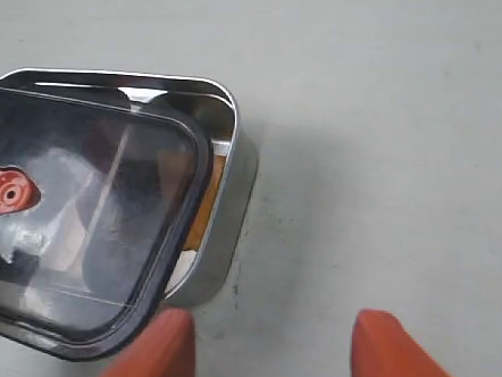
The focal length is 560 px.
(1) Is the lid at (63, 192) rightward of where the gripper currently is? Return a boolean.
Solution: false
(2) what depth is the lid at (63, 192) at
Use inches.
Solution: 11.4 inches
